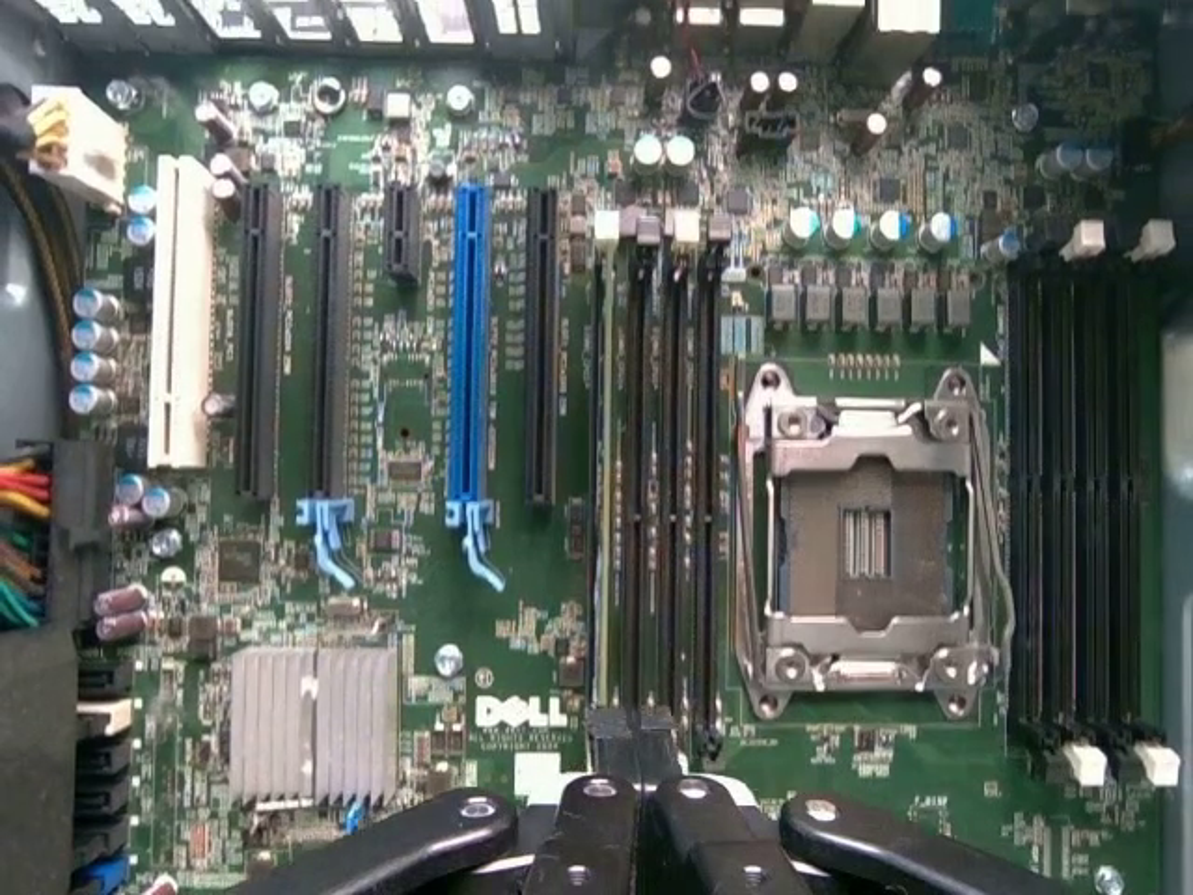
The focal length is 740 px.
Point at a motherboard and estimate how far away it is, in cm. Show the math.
Pixel: (528, 396)
Endpoints: (116, 455), (1155, 448)
Span in pixels = sqrt((1155 - 116)**2 + (455 - 448)**2) = 1039 px
Real span ~ 30.9 cm
Depth = focal length * real span / span in pixels = 740 * 30.9 / 1039 = 22.0 cm
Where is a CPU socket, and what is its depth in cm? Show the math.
Pixel: (863, 532)
Endpoints: (872, 690), (874, 399)
Span in pixels = sqrt((874 - 872)**2 + (690 - 399)**2) = 291 px
Real span ~ 8.5 cm
Depth = focal length * real span / span in pixels = 740 * 8.5 / 291 = 21.6 cm
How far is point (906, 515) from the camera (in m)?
0.216
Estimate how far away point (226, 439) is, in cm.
21.4
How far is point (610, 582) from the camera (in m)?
0.213
